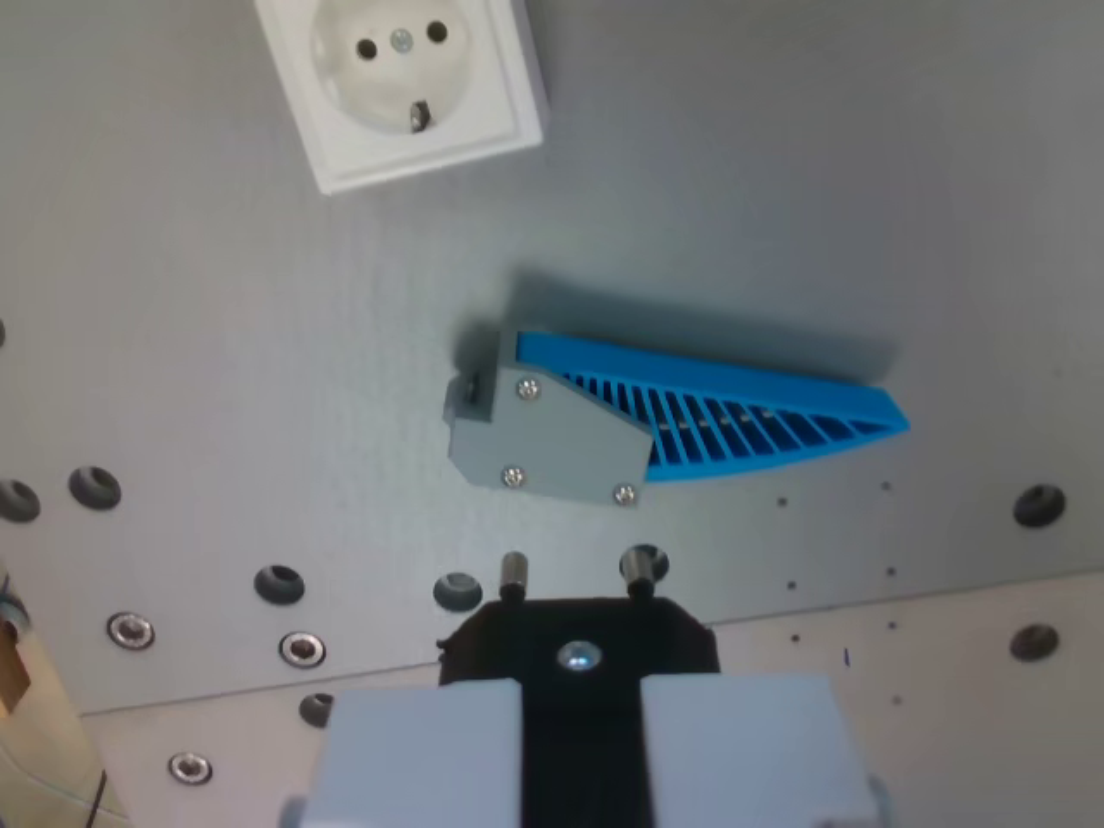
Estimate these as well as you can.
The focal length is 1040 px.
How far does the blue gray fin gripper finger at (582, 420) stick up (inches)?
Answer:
Its top is 1.6 inches up.
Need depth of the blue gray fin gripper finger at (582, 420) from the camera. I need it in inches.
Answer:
About 12.4 inches from the camera.
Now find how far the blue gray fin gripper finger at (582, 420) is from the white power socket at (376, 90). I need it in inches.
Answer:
Just about 4.3 inches.
